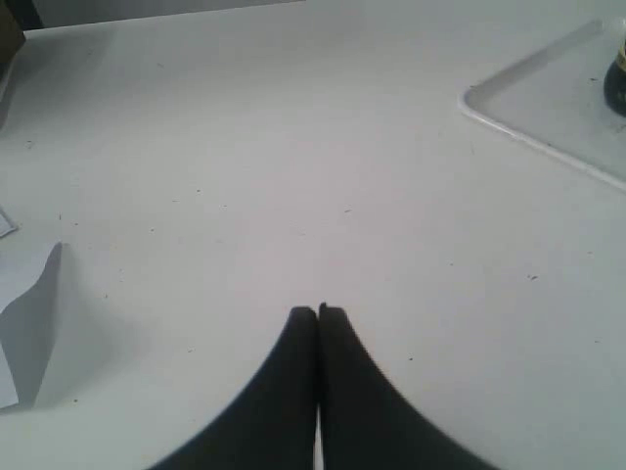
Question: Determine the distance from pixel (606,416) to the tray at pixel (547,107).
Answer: 277 millimetres.

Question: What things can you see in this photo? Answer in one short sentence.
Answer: A pale tabletop holds a white tray with a dark object on it, a curled white sheet-like item at the left, and a partly visible brown object in the top left corner, with the dark gripper in front.

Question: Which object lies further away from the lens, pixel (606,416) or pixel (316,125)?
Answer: Pixel (316,125).

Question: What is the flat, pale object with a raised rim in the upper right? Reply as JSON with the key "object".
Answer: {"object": "tray"}

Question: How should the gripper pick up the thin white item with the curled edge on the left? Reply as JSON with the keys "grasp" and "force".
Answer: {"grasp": "pinch the raised, curled edge", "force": "gentle, as it looks thin and could crease"}

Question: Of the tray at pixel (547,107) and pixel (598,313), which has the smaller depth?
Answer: Pixel (598,313).

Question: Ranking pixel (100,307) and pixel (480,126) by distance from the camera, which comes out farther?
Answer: Pixel (480,126).

